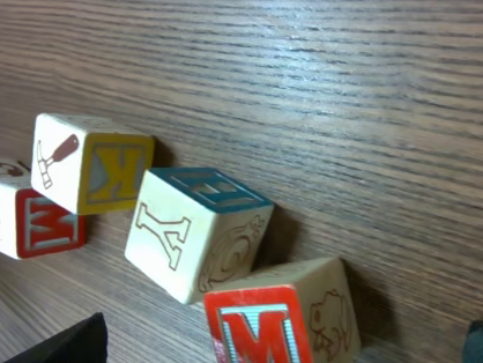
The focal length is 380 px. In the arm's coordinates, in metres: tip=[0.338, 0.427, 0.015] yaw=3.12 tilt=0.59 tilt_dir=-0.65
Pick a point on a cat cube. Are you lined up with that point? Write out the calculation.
Cat cube: at (281, 311)
Spot straight below the gripper: (285, 338)
Gap right in the image ≈ 0.002 m
Gap up in the image ≈ 0.009 m
Image right, in the arm's axes = (cos(yaw), sin(yaw)) = (cos(3.12), sin(3.12)) = (-1.000, 0.022)
Image up, in the arm's axes = (-sin(yaw), cos(yaw)) = (-0.022, -1.000)
Move = gap right × image right + gap up × image up = 0.002 × (-1.000, 0.022) + 0.009 × (-0.022, -1.000) = (-0.002, -0.009) m
Target = tip + move = (0.338, 0.427) + (-0.002, -0.009) = (0.336, 0.418) m
Distance to move = √((-0.002)² + (-0.009)²) = 0.009 m
Lined up (within 0.02 m)? 0.009 < 0.02, so yes
